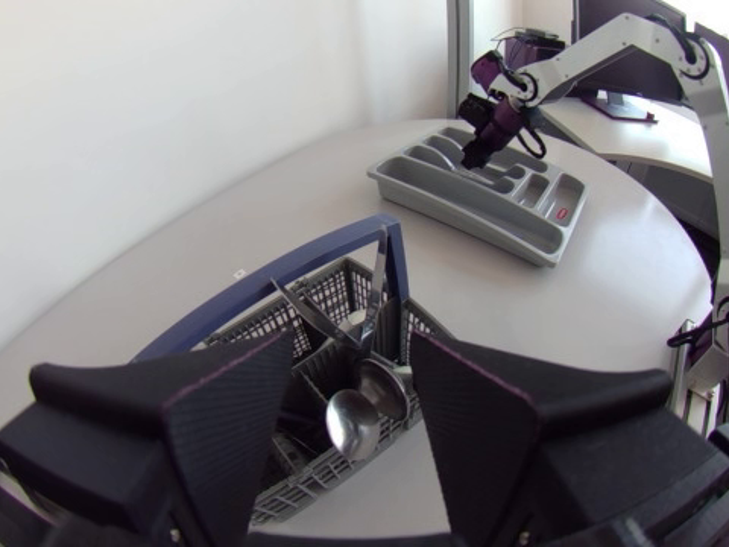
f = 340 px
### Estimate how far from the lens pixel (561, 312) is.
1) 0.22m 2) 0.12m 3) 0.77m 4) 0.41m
4

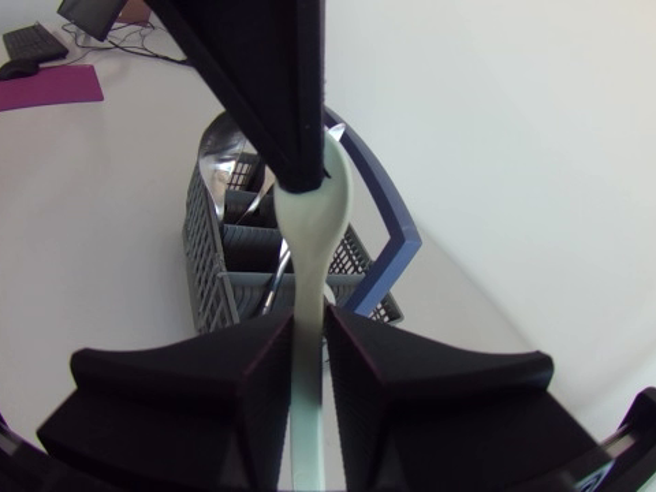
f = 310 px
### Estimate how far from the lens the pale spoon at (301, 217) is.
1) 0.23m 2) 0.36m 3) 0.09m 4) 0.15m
3

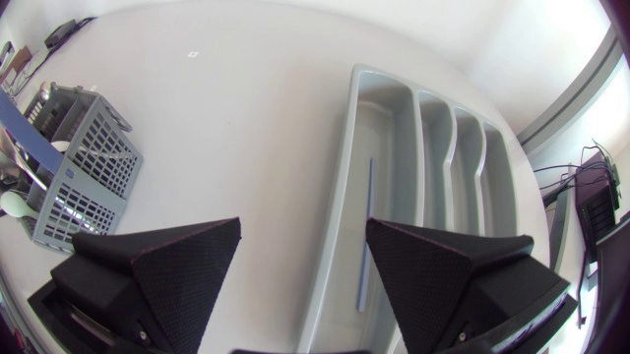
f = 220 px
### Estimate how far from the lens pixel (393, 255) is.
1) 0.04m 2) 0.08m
2

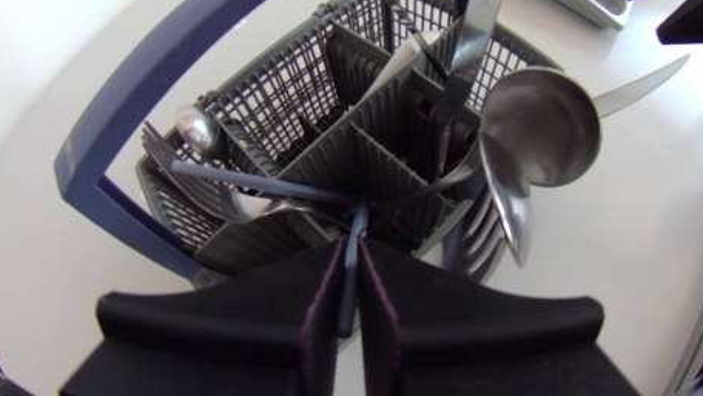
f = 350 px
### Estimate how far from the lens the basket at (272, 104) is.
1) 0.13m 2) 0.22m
2

